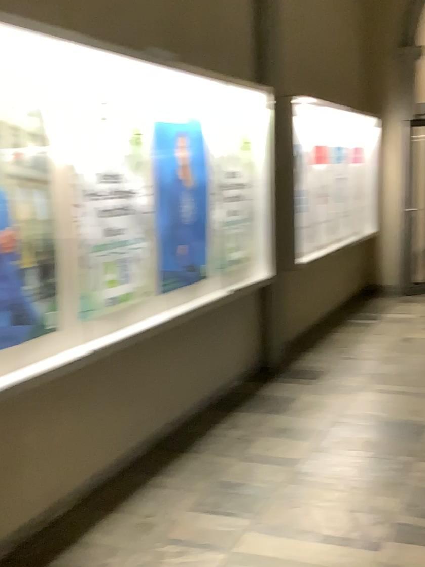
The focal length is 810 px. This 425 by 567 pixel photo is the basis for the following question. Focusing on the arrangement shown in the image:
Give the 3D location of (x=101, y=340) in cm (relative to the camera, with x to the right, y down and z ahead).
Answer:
(-55, 28, 396)

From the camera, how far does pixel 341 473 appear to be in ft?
13.9

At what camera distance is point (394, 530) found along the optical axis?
3.53m

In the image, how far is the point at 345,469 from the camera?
168 inches

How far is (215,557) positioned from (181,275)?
1.98 metres

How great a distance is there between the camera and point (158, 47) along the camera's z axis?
455 centimetres

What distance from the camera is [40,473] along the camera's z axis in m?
3.55

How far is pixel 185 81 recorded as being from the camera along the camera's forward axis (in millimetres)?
4764

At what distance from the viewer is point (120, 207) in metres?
4.15

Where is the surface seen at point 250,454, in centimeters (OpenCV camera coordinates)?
(21, 97, 457)

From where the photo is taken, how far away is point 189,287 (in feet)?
16.4

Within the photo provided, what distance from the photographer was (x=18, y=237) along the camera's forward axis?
10.8ft

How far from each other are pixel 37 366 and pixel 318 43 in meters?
1.81

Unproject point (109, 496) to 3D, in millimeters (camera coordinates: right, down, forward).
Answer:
(-520, 1074, 4009)

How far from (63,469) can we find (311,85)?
2196 millimetres
